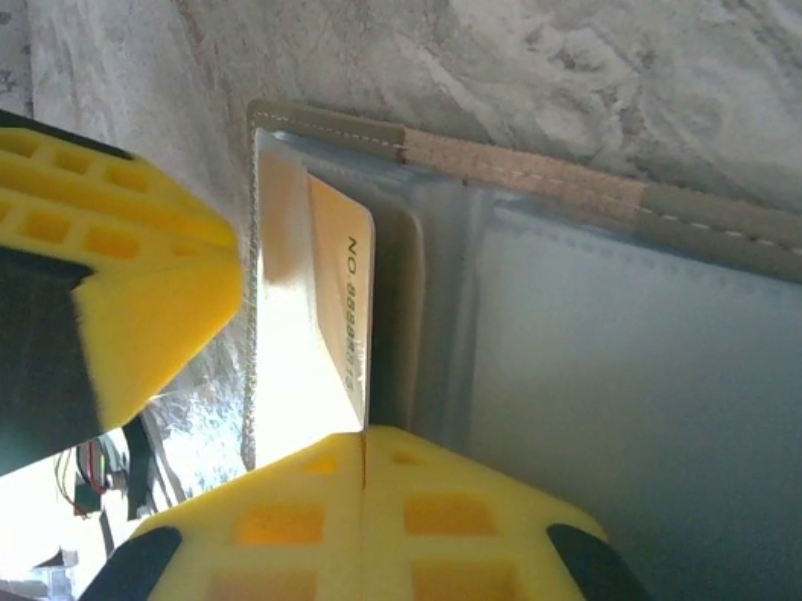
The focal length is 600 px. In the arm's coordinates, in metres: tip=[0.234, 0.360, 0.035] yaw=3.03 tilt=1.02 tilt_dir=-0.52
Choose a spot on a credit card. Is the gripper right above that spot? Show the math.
Credit card: pixel (332, 283)
Spot straight below the gripper: (418, 442)
Error right in the picture ≈ -0.012 m
Error up in the picture ≈ 0.027 m
Picture right, in the arm's axes = (cos(yaw), sin(yaw)) = (cos(3.03), sin(3.03)) = (-0.994, 0.111)
Picture up, in the arm's axes = (-sin(yaw), cos(yaw)) = (-0.111, -0.994)
Move = error right · picture right + error up · picture up = -0.012 · (-0.994, 0.111) + 0.027 · (-0.111, -0.994) = (0.009, -0.028) m
Goal = tip + move = (0.234, 0.360) + (0.009, -0.028) = (0.243, 0.332) m
Length of the move = √(0.009² + (-0.028)²) = 0.029 m
Lined up (within 0.02 m)? 0.029 ≥ 0.02, so no
